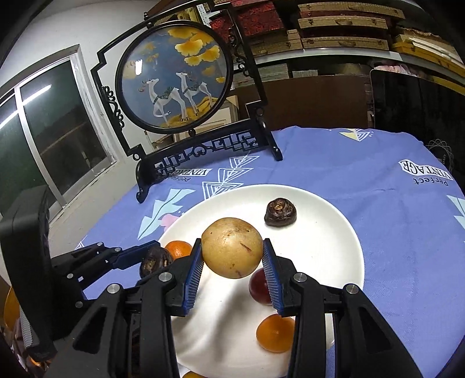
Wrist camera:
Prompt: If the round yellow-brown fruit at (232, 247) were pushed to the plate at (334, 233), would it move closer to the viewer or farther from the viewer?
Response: farther

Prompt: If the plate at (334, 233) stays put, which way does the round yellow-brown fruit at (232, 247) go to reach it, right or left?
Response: right

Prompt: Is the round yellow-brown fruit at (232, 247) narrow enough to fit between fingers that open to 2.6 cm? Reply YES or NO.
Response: NO

